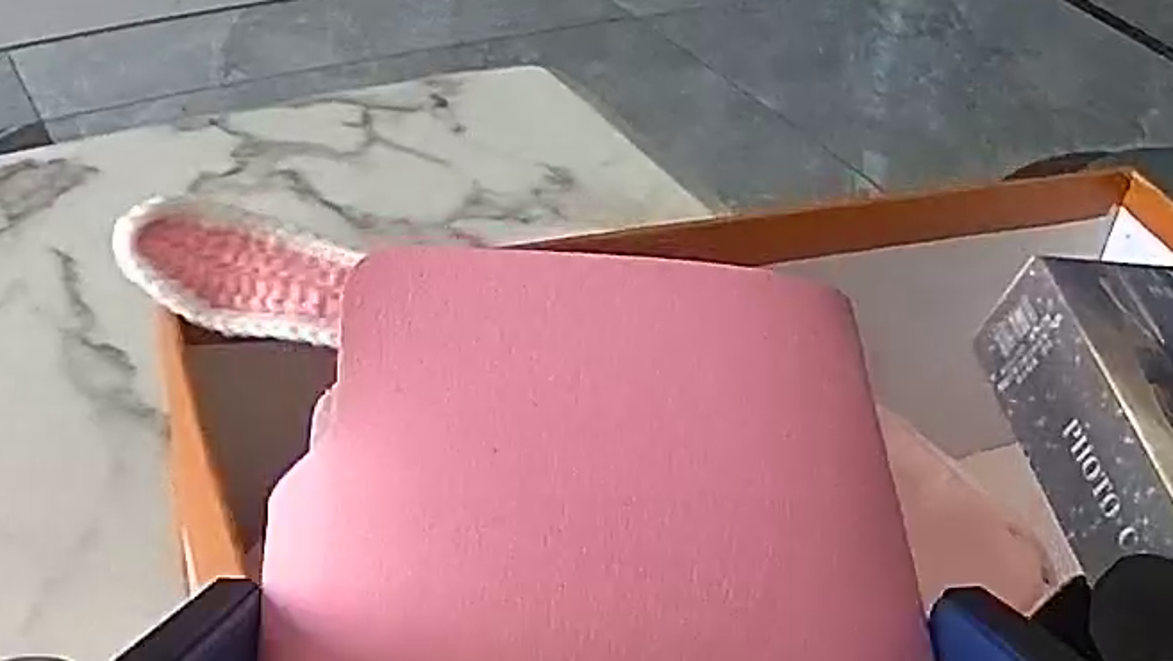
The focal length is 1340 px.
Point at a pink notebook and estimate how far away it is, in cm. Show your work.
Pixel: (597, 640)
Edges: (264, 631), (921, 618)
Span in pixels = sqrt((921 - 264)**2 + (631 - 618)**2) = 657 px
Actual span ~ 6.8 cm
Depth = focal length * actual span / span in pixels = 1340 * 6.8 / 657 = 13.9 cm
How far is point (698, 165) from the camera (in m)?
1.422
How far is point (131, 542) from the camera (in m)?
0.361
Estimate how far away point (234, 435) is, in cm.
25.4
